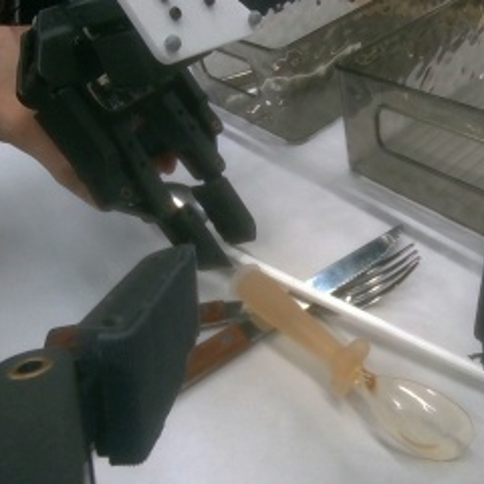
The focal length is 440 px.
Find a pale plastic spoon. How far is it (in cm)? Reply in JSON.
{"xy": [422, 418], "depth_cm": 18.1}
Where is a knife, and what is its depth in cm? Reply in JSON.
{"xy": [230, 341], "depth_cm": 21.2}
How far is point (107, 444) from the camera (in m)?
0.070
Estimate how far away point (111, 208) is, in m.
0.204
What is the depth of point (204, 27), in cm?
17.5
